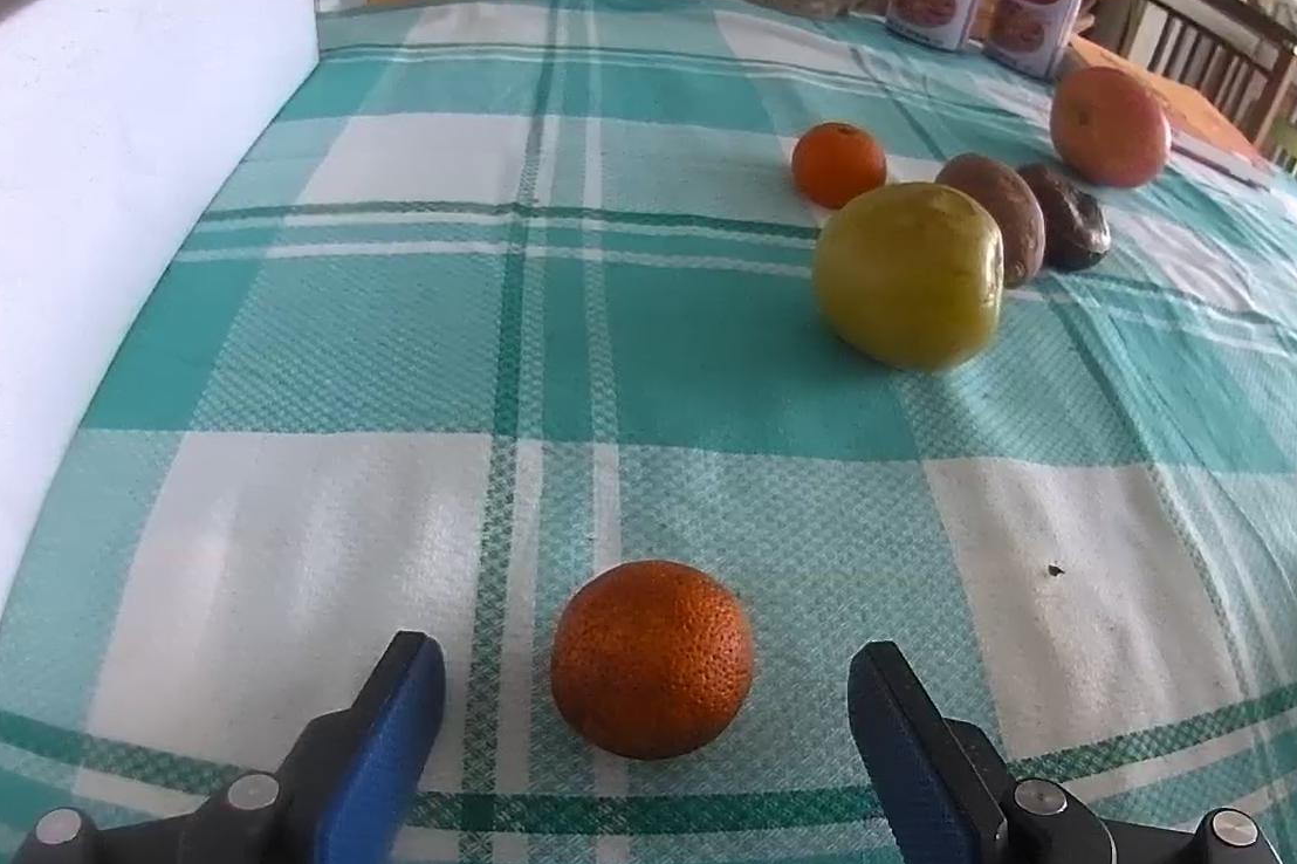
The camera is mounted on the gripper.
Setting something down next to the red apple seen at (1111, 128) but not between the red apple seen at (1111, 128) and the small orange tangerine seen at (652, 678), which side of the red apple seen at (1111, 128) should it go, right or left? Right
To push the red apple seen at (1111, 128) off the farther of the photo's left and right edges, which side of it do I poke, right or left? Right
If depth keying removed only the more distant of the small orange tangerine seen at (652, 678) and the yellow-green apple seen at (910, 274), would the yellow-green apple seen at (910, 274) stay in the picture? No
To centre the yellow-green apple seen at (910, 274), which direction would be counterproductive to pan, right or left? Left
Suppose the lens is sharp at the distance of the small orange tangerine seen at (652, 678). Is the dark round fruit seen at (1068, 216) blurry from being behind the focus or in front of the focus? Behind the focus
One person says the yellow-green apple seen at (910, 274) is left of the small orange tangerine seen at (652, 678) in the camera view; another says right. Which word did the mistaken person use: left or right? Left
